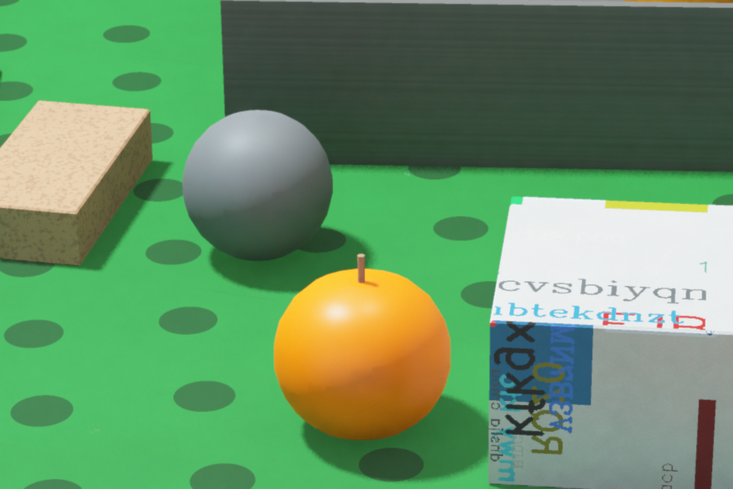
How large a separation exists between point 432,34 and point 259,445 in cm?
24.8

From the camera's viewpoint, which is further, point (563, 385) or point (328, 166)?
point (328, 166)

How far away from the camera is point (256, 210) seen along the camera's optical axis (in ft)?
3.394

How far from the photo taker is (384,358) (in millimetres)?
911

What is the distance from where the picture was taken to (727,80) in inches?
44.13

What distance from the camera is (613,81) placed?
1125mm

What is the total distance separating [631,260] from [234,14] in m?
0.266

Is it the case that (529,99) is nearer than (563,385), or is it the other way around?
(563,385)

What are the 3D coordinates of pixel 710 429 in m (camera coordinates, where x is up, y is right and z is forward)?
(-0.062, 0.116, 0.896)

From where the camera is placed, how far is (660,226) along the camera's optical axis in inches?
37.38

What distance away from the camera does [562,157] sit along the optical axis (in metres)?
1.142

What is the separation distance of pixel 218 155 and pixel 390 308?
0.489ft

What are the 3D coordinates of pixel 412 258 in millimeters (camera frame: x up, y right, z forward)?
(-6, 19, 1070)

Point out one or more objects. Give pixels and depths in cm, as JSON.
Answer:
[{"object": "ball", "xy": [257, 185], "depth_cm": 103.3}]

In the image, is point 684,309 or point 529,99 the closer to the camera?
point 684,309

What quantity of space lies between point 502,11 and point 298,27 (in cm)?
8.6

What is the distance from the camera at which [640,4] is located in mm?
1110

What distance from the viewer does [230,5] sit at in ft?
3.678
